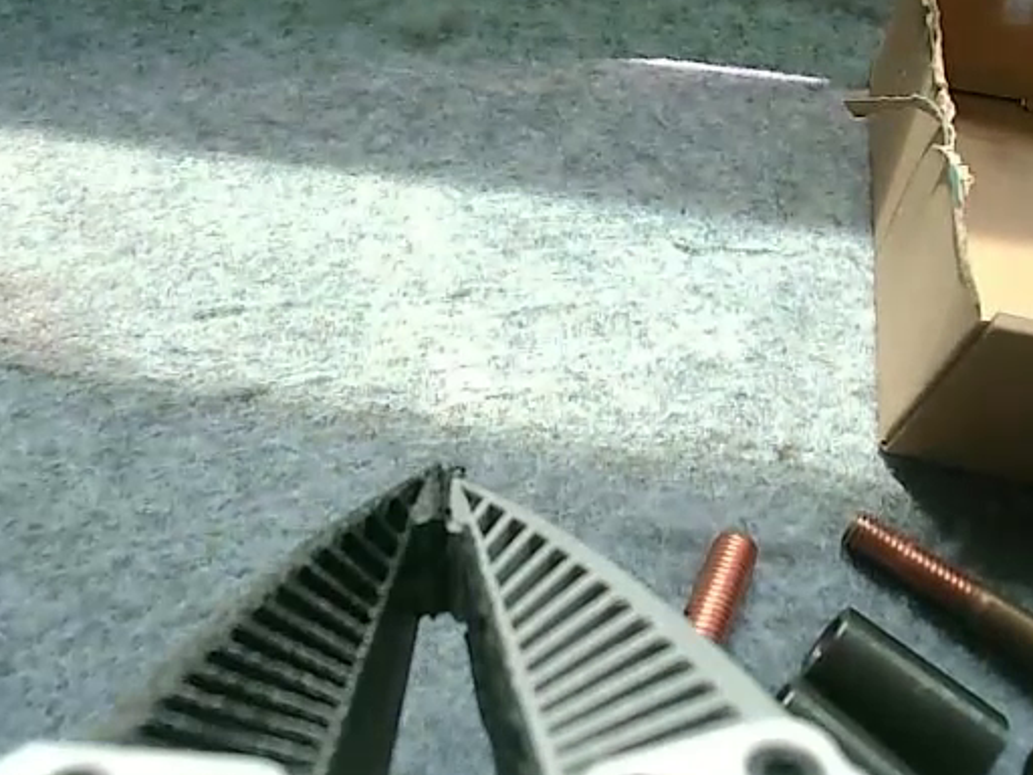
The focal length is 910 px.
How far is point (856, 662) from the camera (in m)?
0.176
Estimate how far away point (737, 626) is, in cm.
19.4
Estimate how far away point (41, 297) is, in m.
0.231
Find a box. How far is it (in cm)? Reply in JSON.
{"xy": [1017, 334], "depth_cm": 17.8}
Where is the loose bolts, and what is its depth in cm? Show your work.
Location: (723, 580)
Edges: (699, 574), (746, 594)
Size in pixels = sqrt((746 - 699)^2 + (594 - 574)^2) = 51 px
True size: about 1.0 cm
Depth = focal length * true size / size in pixels = 910 * 1.0 / 51 = 17.8 cm
